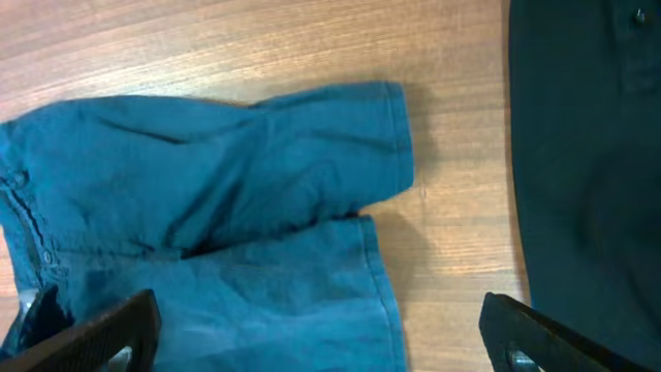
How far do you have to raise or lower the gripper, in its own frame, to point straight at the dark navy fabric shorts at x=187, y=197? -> Down: 0.086 m.
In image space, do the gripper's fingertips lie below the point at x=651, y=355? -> No.
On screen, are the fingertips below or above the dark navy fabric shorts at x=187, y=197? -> Below.
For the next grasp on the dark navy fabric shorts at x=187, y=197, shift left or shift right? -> Left.
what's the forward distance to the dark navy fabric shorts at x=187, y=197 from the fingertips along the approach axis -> Around 0.239 m.
